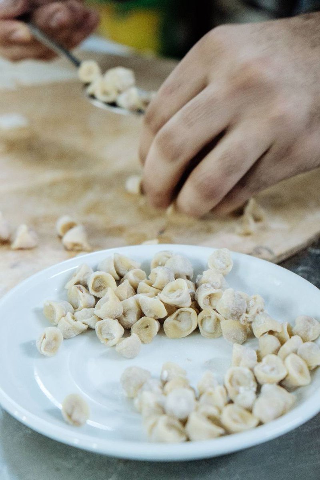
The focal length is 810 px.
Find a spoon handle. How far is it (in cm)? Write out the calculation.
Location: (48, 40)
Edges: (19, 16), (79, 65)
Apparent size = √((79 - 19)² + (65 - 16)²) = 77 px
Real size ≈ 6.4 cm
Depth = focal length × real size / apparent size = 810 × 6.4 / 77 = 67.3 cm
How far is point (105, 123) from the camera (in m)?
0.703
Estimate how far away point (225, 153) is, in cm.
49.3
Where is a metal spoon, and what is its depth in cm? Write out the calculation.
Location: (77, 64)
Edges: (21, 16), (127, 115)
Apparent size = √((127 - 21)² + (115 - 16)²) = 145 px
Real size ≈ 12.1 cm
Depth = focal length × real size / apparent size = 810 × 12.1 / 145 = 67.6 cm
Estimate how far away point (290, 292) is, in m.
0.447
